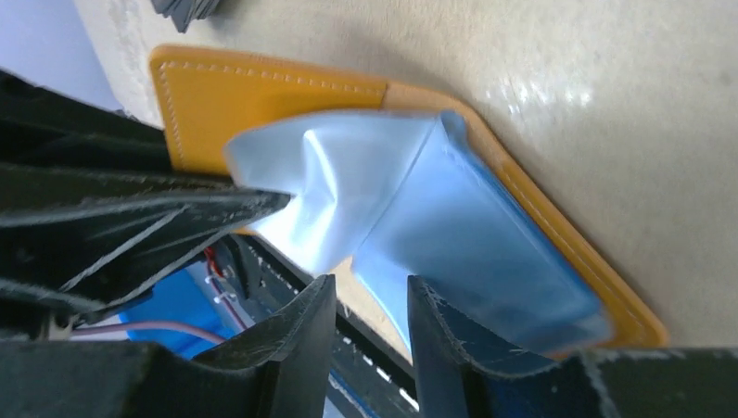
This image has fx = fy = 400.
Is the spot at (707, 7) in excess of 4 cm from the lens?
yes
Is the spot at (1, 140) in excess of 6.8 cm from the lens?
yes
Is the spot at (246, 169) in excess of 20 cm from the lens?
no
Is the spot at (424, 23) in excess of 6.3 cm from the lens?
yes
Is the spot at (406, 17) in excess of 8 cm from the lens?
yes
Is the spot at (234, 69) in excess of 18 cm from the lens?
no
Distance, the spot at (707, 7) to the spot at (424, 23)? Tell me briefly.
Best guess: 6.5 cm.
